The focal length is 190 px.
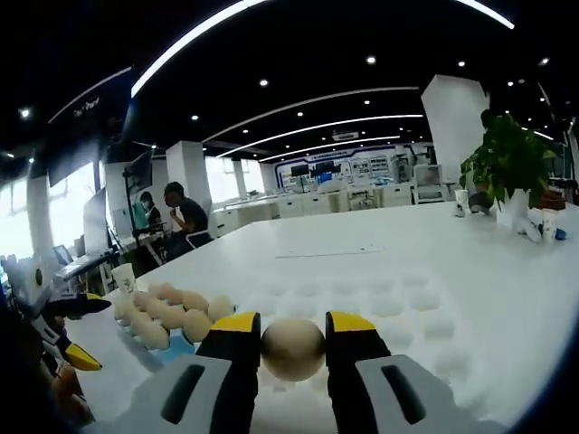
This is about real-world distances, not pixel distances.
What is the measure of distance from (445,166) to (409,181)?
933mm

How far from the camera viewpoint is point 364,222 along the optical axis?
709 mm

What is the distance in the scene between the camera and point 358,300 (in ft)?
0.74

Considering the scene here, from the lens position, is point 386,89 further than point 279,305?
Yes

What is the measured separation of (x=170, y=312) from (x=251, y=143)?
579.2cm

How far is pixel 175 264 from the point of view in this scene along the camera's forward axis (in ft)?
1.95

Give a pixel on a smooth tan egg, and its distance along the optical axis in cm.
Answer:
(292, 349), 8.3 cm

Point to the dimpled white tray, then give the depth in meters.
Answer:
[398, 304], 0.193 meters

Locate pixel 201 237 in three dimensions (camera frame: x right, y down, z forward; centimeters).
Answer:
(-102.0, 14.7, 196.4)

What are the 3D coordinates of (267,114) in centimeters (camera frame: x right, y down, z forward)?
(-56.2, -244.6, 372.4)

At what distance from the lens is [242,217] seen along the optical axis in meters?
3.30

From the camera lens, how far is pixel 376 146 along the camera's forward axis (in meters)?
5.29

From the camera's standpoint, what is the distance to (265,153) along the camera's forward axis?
5605 millimetres

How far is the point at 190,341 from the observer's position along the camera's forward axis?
0.578ft

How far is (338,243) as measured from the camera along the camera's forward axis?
539mm

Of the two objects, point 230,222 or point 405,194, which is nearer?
point 405,194

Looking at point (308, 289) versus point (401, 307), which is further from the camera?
point (308, 289)

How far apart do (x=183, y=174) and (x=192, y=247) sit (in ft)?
8.78

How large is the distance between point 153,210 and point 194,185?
6.767 feet
